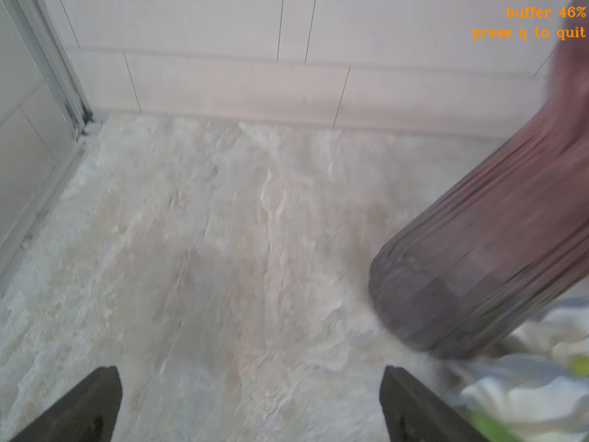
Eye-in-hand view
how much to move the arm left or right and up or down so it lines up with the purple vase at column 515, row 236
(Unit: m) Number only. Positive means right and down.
[0.139, -0.011]
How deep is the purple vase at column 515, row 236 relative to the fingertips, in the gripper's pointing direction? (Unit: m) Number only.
0.066
